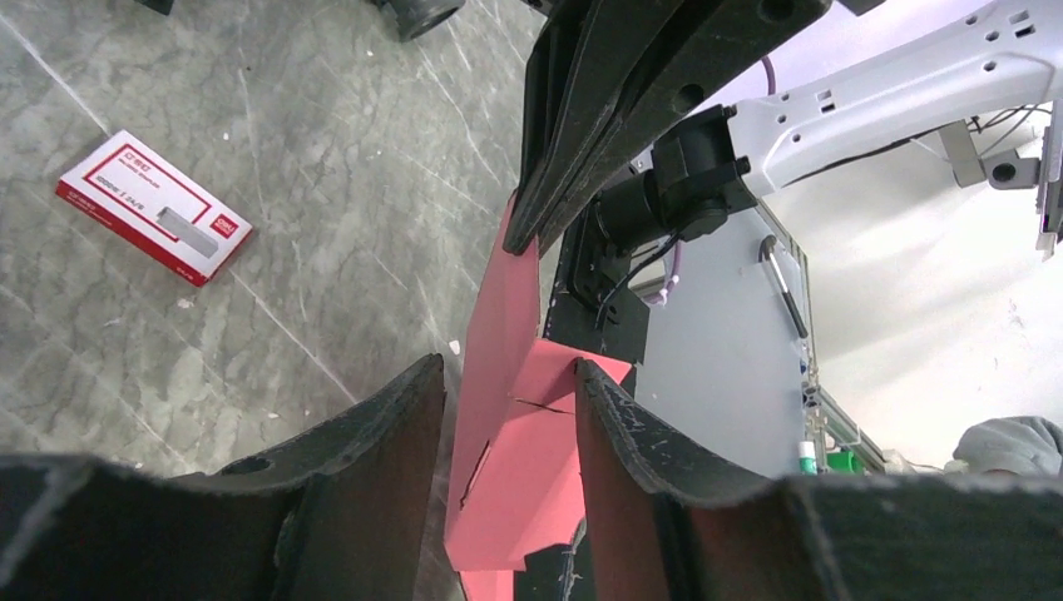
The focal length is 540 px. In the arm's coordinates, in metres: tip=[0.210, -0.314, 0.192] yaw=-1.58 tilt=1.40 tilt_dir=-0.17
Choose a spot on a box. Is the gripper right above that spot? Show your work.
Box: at (123, 187)
Going straight down, the gripper lands at: (508, 367)
Offset right in the picture: about -0.096 m
Offset up in the picture: about 0.100 m
Picture right, in the arm's axes = (cos(yaw), sin(yaw)) = (cos(-1.58), sin(-1.58)) = (-0.009, -1.000)
Picture up, in the arm's axes = (-sin(yaw), cos(yaw)) = (1.000, -0.009)
Move = offset right * picture right + offset up * picture up = -0.096 * (-0.009, -1.000) + 0.100 * (1.000, -0.009) = (0.101, 0.095) m
Target = tip + move = (0.210, -0.314) + (0.101, 0.095) = (0.311, -0.219) m
Distance to move = sqrt(0.101^2 + 0.095^2) = 0.139 m
Lined up (within 0.02 m)? 0.139 >= 0.02, so no
